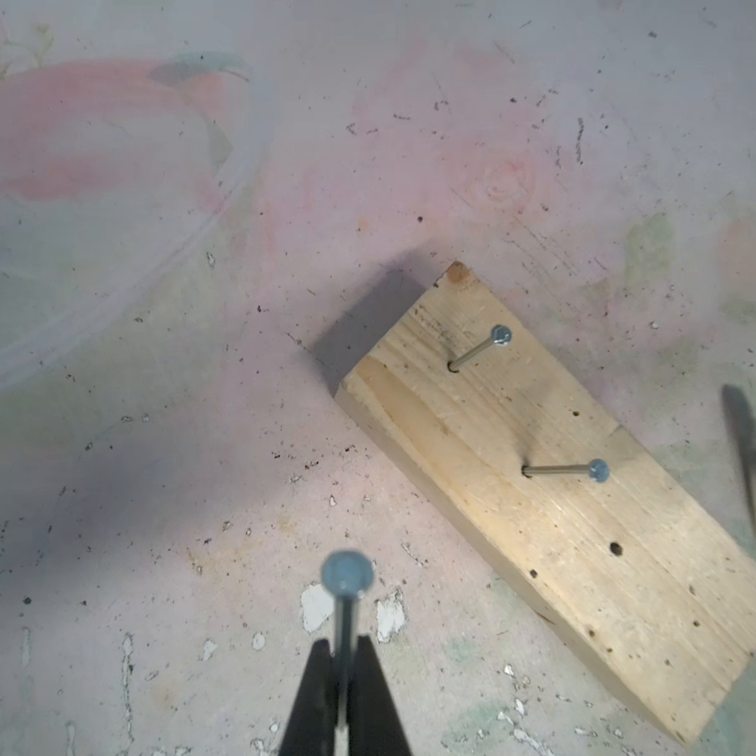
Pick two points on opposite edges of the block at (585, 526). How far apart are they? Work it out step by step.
Physical size: about 20.0 cm
Edge pixels: (392, 326), (735, 680)
Size in the image = sqrt((735 - 392)^2 + (680 - 326)^2) = 493 px
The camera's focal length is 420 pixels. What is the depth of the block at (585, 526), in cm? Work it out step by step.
Distance = focal length * physical size / size in the image = 420 * 20.0 / 493 = 17.0 cm
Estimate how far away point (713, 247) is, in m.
0.252
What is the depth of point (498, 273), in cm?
23.8
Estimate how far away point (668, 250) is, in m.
0.249
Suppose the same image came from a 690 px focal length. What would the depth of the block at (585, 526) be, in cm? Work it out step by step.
Distance = focal length * physical size / size in the image = 690 * 20.0 / 493 = 28.0 cm
